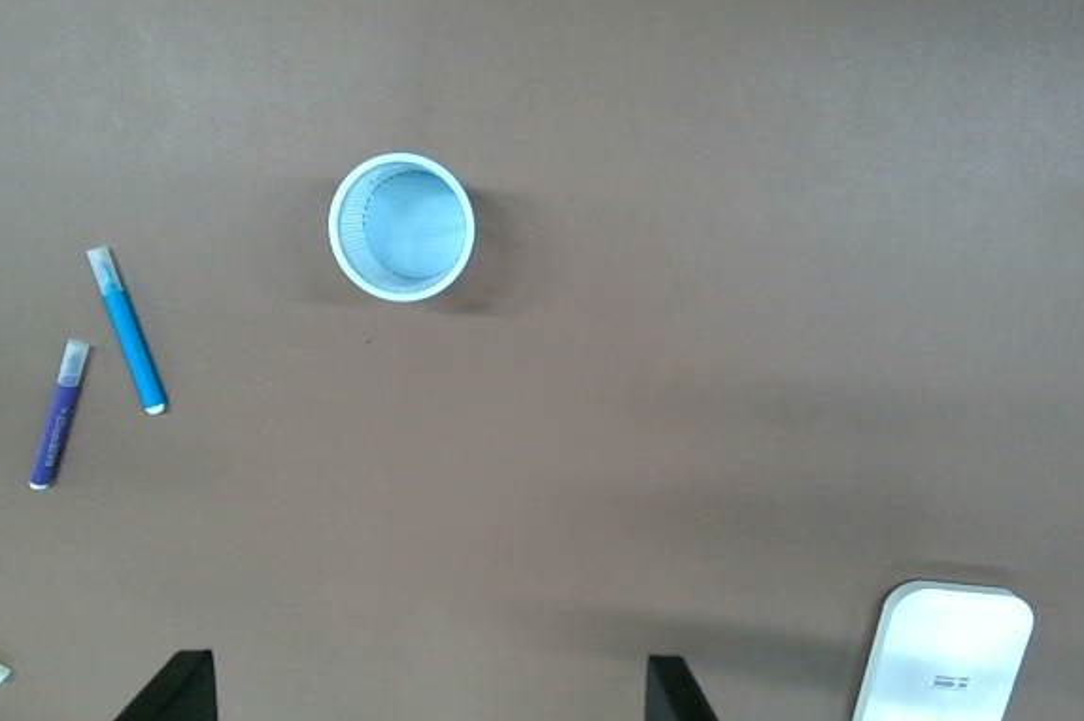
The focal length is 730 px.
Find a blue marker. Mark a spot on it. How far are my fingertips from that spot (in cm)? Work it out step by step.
Where the fingertips would meet: pixel (439, 672), depth ≈ 16.4 cm
Blue marker: pixel (129, 333), depth ≈ 56.6 cm
Forward = object depth - fingertip depth = 56.6 - 16.4 = 40.2 cm
Right of the fingertips ≈ -26.8 cm
Down from the fingertips ≈ -11.7 cm
Total distance = √(forward² + right² + down²) = √(40.2² + (-26.8)² + (-11.7)²) = 49.7 cm
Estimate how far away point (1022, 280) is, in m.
0.547
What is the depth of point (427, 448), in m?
0.593
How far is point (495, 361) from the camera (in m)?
0.573
